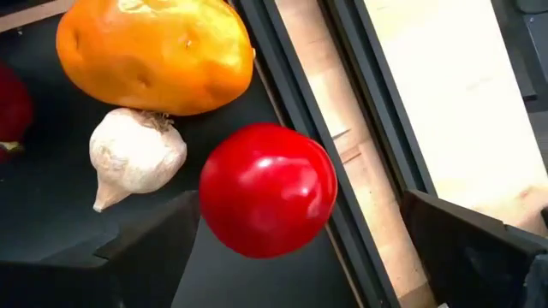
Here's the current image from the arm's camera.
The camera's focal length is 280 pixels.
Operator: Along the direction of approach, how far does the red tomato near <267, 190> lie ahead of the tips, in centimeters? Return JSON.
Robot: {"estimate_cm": 1.5}
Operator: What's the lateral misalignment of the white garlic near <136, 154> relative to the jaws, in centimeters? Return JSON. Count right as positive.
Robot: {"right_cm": -8.2}
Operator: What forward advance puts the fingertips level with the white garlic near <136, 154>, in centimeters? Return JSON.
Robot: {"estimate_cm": 3.2}
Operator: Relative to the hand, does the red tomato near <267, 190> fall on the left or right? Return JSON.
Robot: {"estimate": "left"}
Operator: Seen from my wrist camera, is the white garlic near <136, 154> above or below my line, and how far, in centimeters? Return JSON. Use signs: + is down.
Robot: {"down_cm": -0.8}
